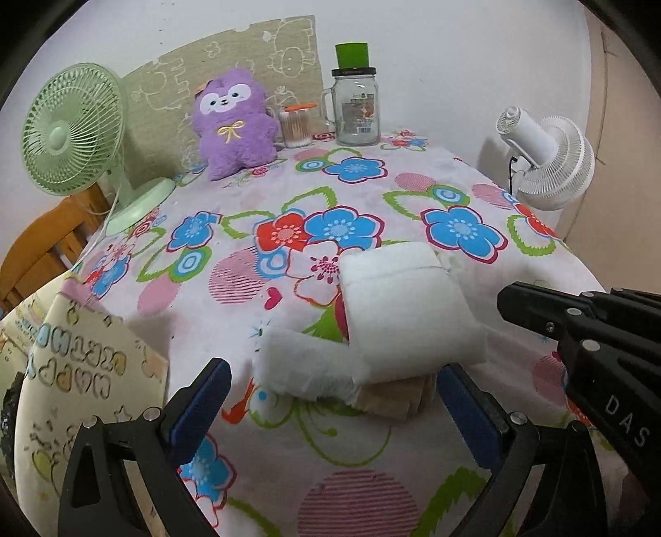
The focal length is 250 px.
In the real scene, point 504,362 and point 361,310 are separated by 0.10 m, point to point.
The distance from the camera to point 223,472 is 0.10 m.
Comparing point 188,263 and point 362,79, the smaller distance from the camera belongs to point 188,263.
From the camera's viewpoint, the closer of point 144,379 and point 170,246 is point 144,379.
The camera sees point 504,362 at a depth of 0.12 m.
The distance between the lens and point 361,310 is 0.13 m.
